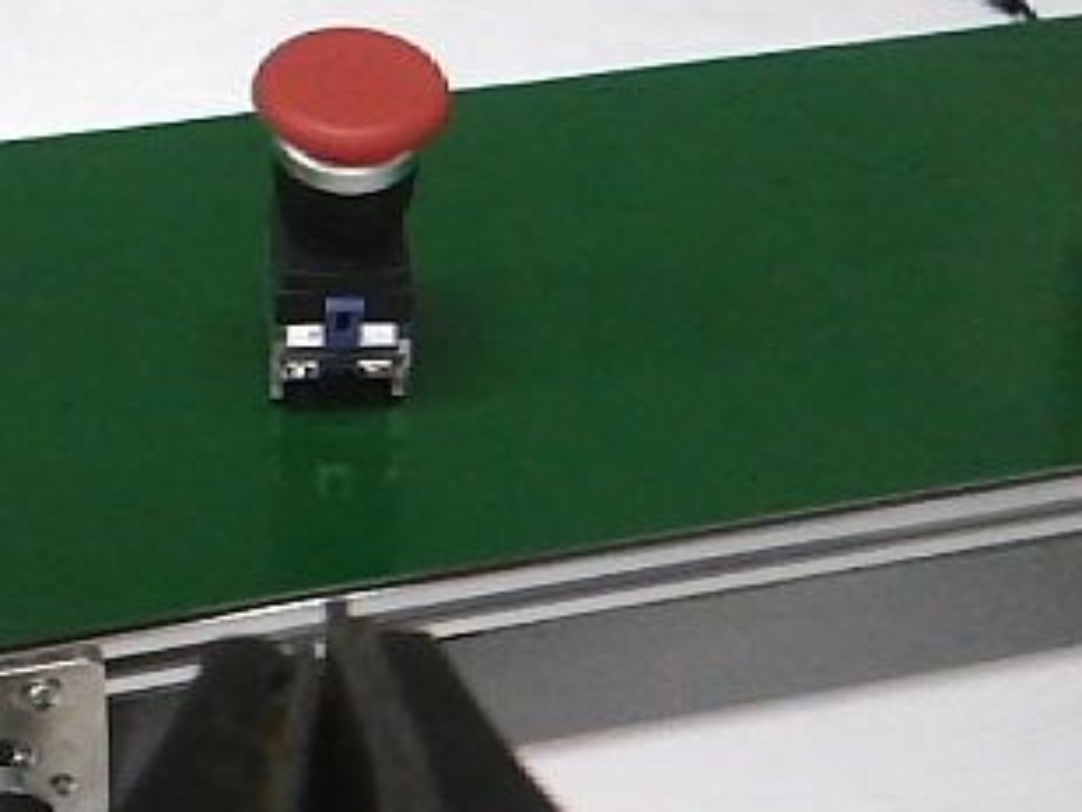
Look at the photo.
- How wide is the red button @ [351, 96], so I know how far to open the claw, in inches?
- 1.4 in
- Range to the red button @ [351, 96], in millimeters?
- 318 mm
